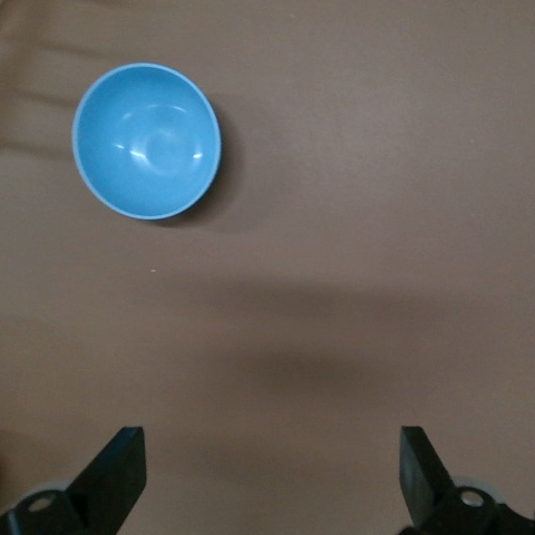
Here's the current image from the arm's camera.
Straight-line range from the fingertips to the blue bowl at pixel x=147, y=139: 34.9 centimeters.
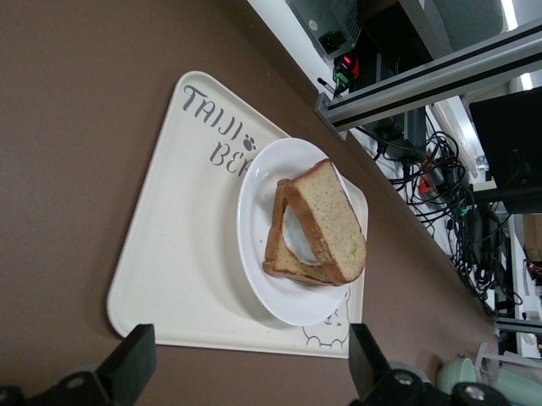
Straight-line range from the fingertips to the plate at pixel x=254, y=245: 21.4 centimeters.
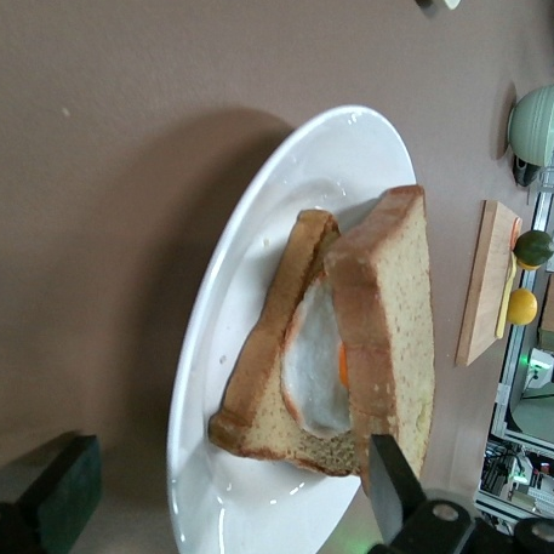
Straight-line range from the fingertips to the egg slice at pixel x=310, y=357: 5.7 centimeters.
